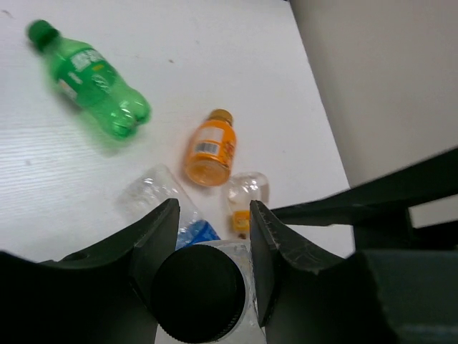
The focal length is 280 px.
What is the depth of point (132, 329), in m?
0.08
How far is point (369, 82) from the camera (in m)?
0.62
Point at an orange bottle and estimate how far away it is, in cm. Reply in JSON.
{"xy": [212, 148], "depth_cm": 36.6}
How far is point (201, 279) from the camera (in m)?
0.10
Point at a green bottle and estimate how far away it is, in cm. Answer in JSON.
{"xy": [79, 68], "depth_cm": 30.0}
